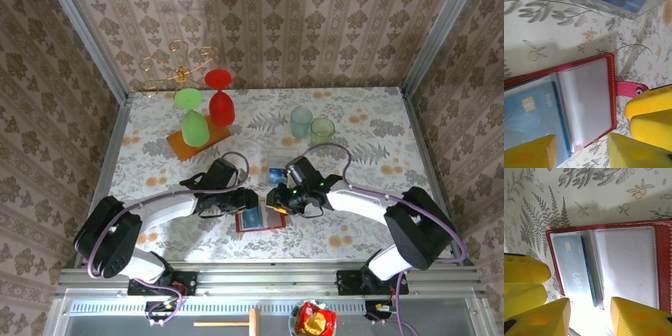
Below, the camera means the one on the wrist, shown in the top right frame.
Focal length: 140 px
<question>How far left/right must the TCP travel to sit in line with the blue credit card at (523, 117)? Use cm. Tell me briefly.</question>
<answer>Should be 4.5 cm left.</answer>
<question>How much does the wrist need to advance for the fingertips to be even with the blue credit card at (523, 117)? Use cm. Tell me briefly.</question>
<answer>Approximately 1.8 cm.</answer>
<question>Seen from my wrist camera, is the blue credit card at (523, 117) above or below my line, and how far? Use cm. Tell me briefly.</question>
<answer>It's 0.5 cm up.</answer>
